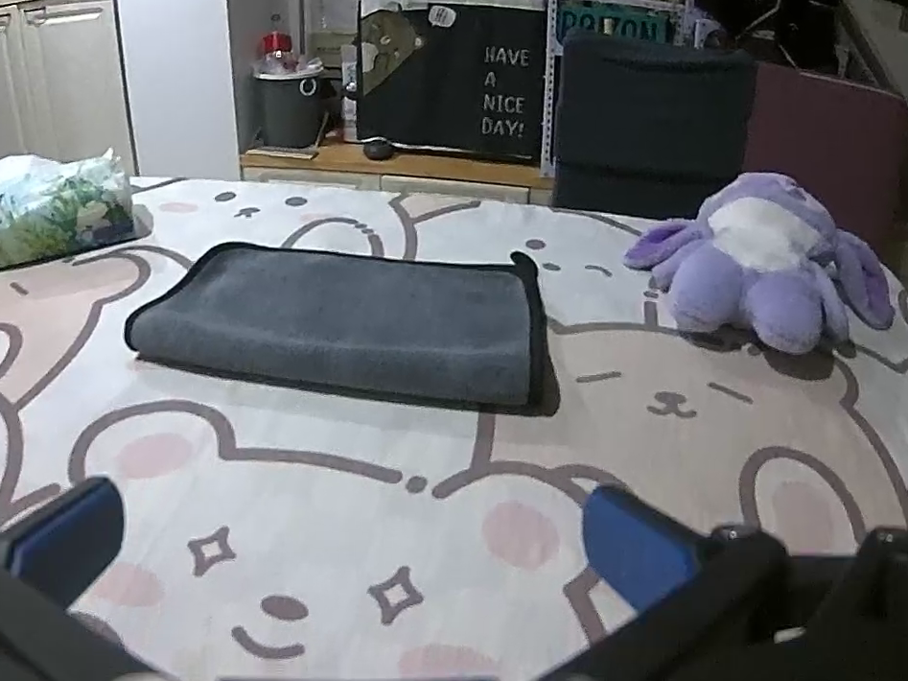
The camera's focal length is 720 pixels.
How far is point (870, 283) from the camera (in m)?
0.53
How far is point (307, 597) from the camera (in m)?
0.35
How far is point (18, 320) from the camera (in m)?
0.59
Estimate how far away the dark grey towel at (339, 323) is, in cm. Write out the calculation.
Physical size ≈ 31.3 cm
Edge pixels: (131, 315), (545, 331)
Size in pixels = √((545 - 131)² + (331 - 315)²) = 414 px
Distance = focal length · physical size / size in pixels = 720 · 31.3 / 414 = 54.4 cm
